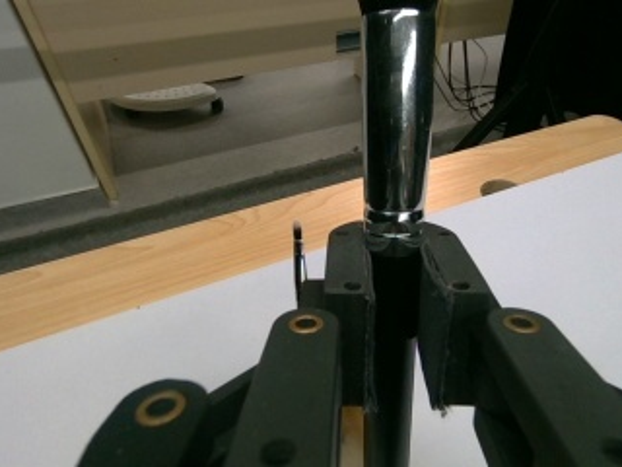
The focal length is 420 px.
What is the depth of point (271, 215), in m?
0.393
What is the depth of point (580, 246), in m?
0.344
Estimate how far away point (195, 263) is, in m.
0.347
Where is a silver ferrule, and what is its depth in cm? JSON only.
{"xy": [399, 30], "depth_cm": 8.0}
